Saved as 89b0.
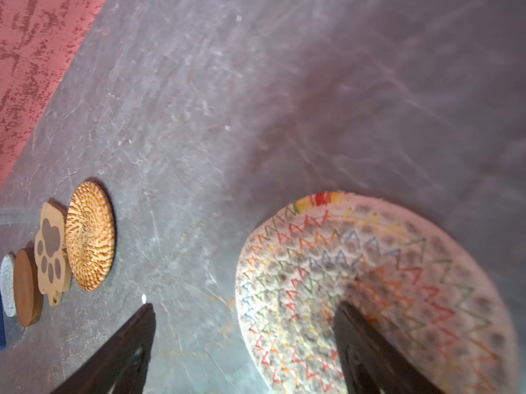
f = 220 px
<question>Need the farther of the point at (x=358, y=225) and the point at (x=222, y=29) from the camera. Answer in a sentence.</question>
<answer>The point at (x=222, y=29), it's more distant.</answer>
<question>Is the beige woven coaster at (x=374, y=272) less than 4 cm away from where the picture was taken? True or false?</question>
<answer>False.</answer>
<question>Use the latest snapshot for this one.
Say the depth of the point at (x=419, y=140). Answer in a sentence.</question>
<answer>That's 9.2 cm.</answer>
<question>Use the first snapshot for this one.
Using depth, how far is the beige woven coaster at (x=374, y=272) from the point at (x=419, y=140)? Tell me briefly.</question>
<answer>Estimated: 5.2 cm.</answer>
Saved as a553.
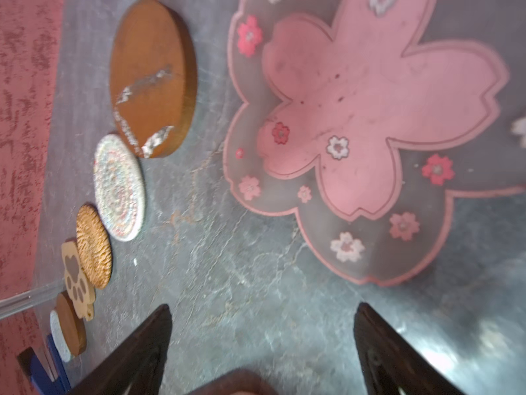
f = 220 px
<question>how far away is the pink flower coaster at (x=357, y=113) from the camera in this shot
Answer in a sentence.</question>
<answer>I'd estimate 10.0 cm.</answer>
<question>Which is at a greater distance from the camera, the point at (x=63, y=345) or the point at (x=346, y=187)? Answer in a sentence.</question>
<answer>The point at (x=63, y=345) is further away.</answer>
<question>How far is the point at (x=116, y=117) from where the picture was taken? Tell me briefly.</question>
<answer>Somewhere near 20.2 cm.</answer>
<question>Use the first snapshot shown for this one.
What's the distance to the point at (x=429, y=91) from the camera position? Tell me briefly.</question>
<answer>Roughly 9.1 cm.</answer>
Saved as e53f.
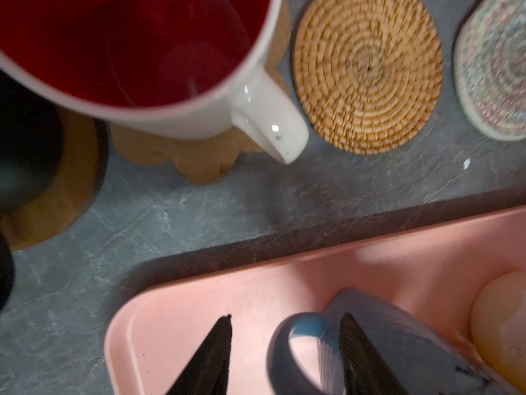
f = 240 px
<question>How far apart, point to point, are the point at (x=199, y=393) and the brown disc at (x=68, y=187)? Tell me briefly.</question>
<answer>Roughly 12.9 cm in a straight line.</answer>
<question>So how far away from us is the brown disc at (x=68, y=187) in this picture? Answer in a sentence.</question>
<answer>I'd say 14.2 cm.</answer>
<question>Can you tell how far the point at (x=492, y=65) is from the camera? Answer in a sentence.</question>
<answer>It's roughly 15.7 cm from the lens.</answer>
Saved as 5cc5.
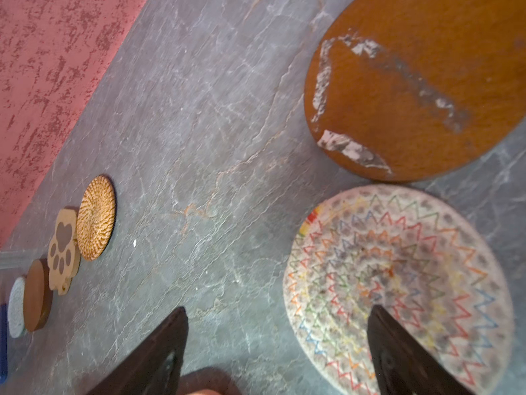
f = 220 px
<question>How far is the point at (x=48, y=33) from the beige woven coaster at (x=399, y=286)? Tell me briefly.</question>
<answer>About 50.5 cm, straight-line.</answer>
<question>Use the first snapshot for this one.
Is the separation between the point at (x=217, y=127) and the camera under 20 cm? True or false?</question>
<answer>True.</answer>
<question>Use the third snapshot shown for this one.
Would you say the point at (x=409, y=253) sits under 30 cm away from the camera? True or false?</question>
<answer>True.</answer>
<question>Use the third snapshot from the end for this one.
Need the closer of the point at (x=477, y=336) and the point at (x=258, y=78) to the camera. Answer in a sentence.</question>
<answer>The point at (x=477, y=336) is nearer the lens.</answer>
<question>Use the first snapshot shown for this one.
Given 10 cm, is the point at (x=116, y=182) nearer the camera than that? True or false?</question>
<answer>False.</answer>
